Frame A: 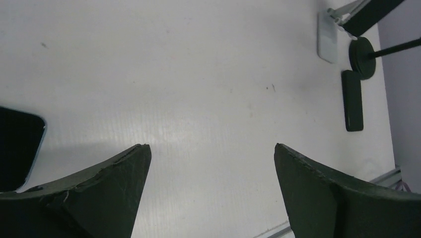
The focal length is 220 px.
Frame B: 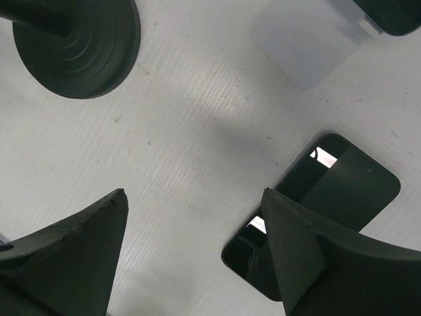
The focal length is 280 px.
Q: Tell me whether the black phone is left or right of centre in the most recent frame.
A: right
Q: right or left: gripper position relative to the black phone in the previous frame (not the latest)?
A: right
